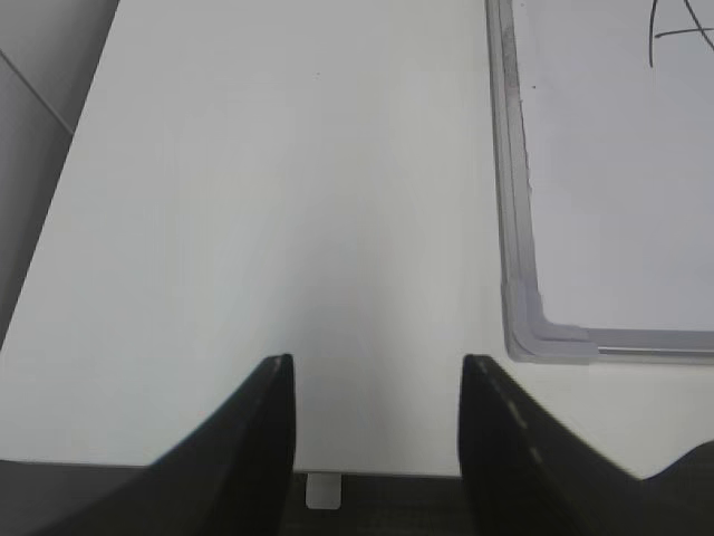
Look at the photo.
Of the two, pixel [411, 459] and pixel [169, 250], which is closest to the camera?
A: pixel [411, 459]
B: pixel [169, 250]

A

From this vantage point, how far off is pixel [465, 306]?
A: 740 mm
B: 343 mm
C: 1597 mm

B

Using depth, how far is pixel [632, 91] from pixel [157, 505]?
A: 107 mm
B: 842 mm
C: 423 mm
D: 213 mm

C

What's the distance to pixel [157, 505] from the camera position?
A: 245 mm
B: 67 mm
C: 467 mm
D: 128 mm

B

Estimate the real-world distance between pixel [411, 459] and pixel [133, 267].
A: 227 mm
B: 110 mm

A

